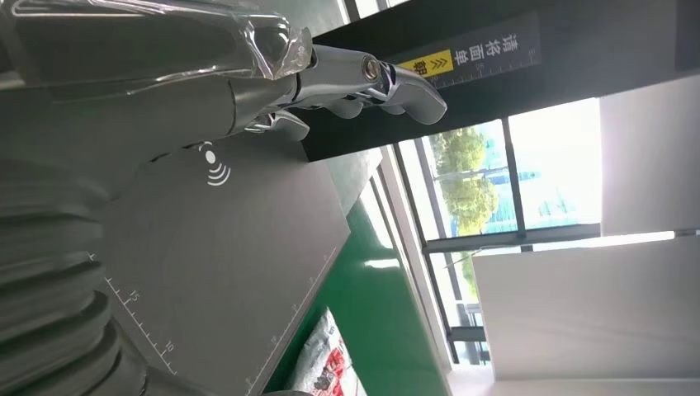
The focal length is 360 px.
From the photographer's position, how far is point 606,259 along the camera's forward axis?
1.719 meters

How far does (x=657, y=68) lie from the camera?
30.9 centimetres

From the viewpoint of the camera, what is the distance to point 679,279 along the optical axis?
5.403 feet
